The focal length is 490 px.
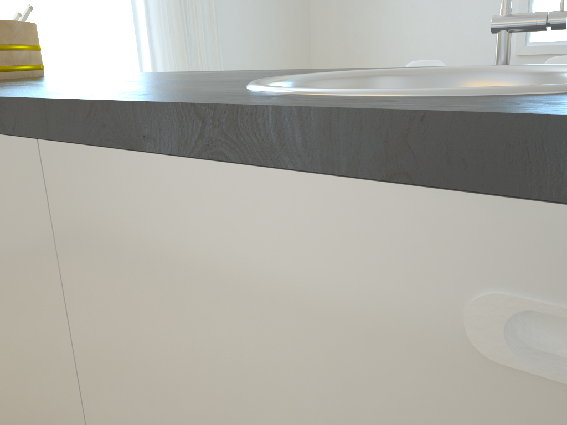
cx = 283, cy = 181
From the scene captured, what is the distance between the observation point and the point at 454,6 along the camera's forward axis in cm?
398

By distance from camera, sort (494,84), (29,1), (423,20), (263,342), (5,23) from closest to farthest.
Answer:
1. (263,342)
2. (494,84)
3. (5,23)
4. (29,1)
5. (423,20)

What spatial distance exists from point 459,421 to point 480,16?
13.6 feet

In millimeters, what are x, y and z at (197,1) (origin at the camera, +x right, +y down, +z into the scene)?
(-608, -1274, 3463)

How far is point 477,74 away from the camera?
657mm

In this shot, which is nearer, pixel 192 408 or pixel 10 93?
pixel 192 408

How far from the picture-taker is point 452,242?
26 cm

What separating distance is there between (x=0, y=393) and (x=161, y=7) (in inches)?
114

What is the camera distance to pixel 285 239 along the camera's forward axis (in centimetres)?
33

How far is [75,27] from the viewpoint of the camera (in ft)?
9.65

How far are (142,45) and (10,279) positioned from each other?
281 cm

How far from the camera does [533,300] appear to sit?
24 cm

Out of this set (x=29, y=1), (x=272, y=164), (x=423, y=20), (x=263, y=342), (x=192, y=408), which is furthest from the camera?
(x=423, y=20)

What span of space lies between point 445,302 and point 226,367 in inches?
8.0

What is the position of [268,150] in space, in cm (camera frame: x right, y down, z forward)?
(-1, -2, 32)

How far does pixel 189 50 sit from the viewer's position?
341cm

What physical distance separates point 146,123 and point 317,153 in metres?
0.16

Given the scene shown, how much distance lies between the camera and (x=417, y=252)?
272mm

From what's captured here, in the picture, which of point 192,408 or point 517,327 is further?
point 192,408

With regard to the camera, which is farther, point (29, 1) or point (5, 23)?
point (29, 1)

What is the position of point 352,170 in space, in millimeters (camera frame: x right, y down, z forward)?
(40, -7, 284)

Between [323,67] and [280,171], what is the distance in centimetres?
465

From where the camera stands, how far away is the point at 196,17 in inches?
137
